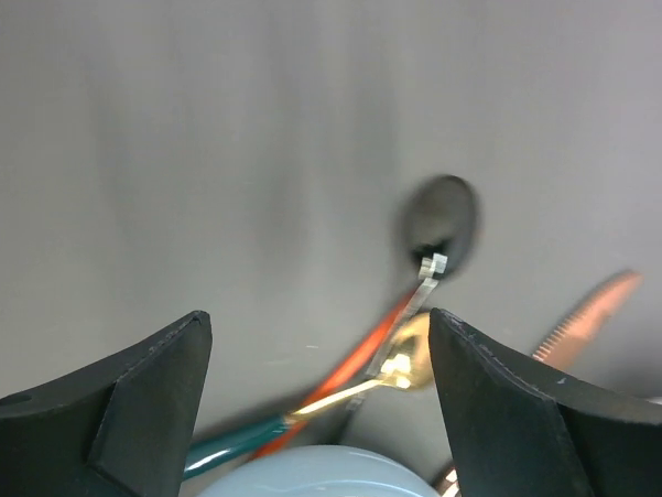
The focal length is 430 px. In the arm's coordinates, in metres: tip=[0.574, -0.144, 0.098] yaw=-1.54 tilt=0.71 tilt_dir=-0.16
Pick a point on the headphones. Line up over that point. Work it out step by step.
Headphones: at (321, 489)
Where the gripper would land: (298, 280)
Offset right in the image: about 0.005 m
Offset up in the image: about -0.090 m
Image right, in the arm's axes = (cos(yaw), sin(yaw)) = (cos(-1.54), sin(-1.54)) = (0.031, -1.000)
Image up, in the arm's axes = (-sin(yaw), cos(yaw)) = (1.000, 0.031)
Move = offset right * image right + offset up * image up = 0.005 * (0.031, -1.000) + (-0.090) * (1.000, 0.031) = (-0.090, -0.008) m
New position = tip + move = (0.574, -0.144) + (-0.090, -0.008) = (0.484, -0.152) m
Length of the move = sqrt((-0.090)^2 + (-0.008)^2) = 0.090 m
Lined up already (within 0.02 m)? 0.090 >= 0.02, so no
